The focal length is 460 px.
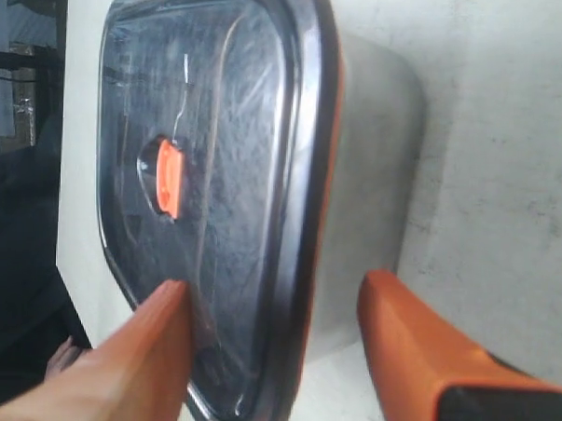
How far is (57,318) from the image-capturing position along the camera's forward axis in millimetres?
1008

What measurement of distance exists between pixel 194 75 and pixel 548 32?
0.382ft

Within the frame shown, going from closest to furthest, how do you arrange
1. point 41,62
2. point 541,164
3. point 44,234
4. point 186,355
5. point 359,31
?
point 186,355 < point 541,164 < point 359,31 < point 44,234 < point 41,62

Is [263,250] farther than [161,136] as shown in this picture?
No

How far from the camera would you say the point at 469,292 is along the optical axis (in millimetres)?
166

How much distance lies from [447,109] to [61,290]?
1.04 meters

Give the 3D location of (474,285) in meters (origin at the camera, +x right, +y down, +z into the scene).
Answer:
(0.068, 0.026, 0.164)

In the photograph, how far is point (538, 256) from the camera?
0.15m

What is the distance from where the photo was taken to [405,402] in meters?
0.09

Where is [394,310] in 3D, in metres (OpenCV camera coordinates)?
(0.023, 0.021, 0.097)

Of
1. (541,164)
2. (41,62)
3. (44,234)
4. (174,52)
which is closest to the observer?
(541,164)

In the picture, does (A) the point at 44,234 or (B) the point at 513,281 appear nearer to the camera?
(B) the point at 513,281

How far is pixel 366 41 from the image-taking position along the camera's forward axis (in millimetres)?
186

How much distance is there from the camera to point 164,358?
9.7 centimetres

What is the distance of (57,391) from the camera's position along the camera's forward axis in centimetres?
7.2

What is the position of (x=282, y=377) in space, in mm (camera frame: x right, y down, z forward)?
(0, 47, 133)

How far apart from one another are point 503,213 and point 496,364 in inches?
3.50

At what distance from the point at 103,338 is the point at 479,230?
1.779ft

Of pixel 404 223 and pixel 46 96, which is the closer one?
pixel 404 223

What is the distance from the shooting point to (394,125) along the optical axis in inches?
6.38

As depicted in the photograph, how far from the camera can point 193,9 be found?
0.17 metres

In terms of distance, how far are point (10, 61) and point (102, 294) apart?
1.30 metres

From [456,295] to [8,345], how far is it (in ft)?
3.35
